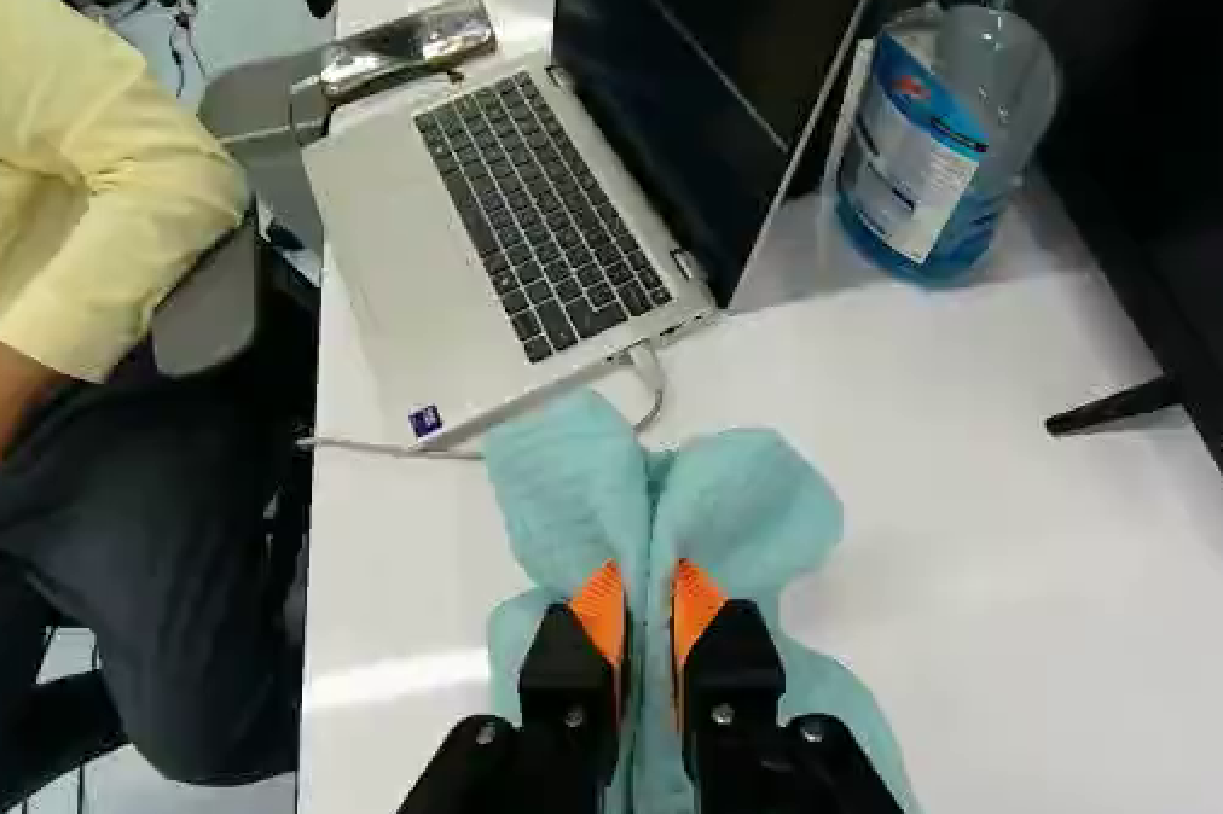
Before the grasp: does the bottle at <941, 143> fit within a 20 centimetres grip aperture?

yes

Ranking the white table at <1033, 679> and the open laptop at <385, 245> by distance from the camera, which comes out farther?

the open laptop

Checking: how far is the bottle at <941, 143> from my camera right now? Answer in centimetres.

30.3 centimetres

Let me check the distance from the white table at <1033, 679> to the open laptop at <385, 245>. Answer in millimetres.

491 millimetres

